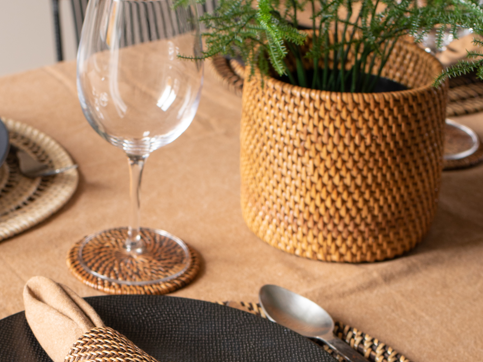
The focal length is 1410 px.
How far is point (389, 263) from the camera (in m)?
1.079
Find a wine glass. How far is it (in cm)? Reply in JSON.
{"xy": [138, 114], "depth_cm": 98.3}
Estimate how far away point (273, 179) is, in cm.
106.5
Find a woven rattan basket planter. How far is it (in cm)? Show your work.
Pixel: (344, 162)
Edge pixels: (241, 208), (444, 116)
Size in pixels = √((444 - 241)² + (208 - 116)²) = 223 px
Physical size ≈ 16.6 cm
Depth = focal length × physical size / size in pixels = 1410 × 16.6 / 223 = 105.0 cm
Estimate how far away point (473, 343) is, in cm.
98.6
